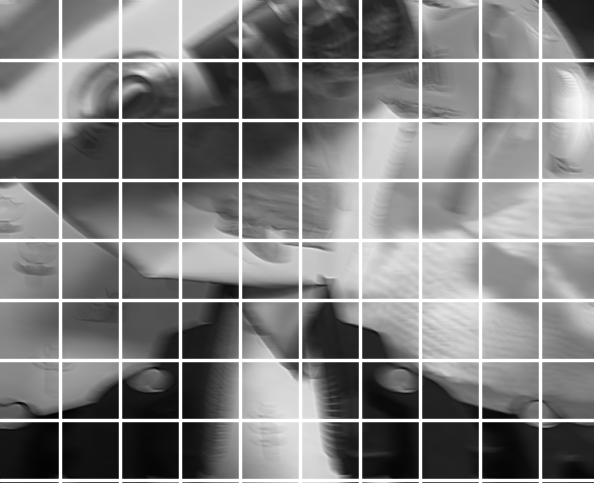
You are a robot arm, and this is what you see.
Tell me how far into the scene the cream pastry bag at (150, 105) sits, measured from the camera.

around 6.1 centimeters

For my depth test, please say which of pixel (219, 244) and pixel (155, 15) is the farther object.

pixel (219, 244)

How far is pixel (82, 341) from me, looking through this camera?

around 18.3 centimeters

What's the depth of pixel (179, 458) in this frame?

around 6.9 centimeters

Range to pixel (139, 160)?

around 9.1 centimeters

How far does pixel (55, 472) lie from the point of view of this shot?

around 6.6 centimeters

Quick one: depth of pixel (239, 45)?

around 6.0 centimeters

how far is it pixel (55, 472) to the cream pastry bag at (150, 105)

around 6.5 centimeters

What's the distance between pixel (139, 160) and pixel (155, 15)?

around 3.9 centimeters

